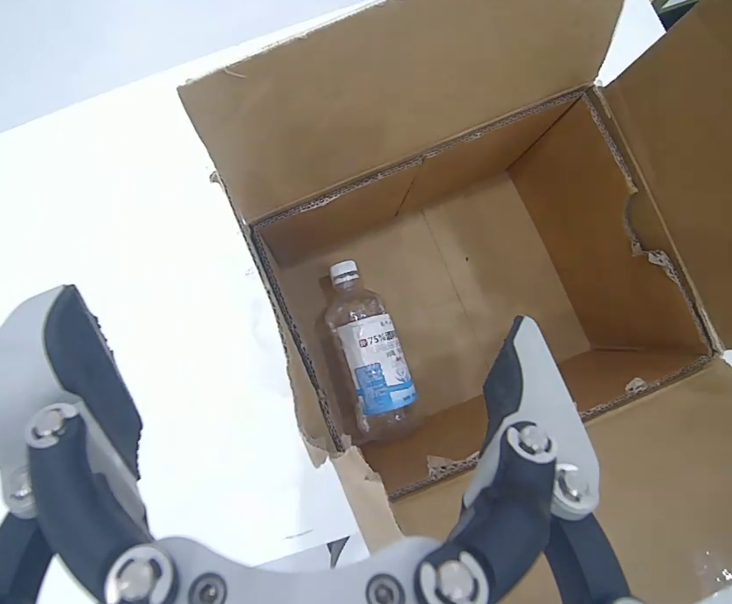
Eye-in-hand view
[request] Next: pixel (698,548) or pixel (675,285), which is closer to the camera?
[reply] Pixel (698,548).
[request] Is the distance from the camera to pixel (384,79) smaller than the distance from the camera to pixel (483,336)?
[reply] Yes.
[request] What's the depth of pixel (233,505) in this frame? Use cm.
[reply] Around 44.5 centimeters.
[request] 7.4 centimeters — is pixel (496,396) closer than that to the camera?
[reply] No.
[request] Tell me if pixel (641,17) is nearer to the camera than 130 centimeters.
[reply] Yes.
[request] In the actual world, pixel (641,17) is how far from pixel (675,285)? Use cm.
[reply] Around 41.8 centimeters.
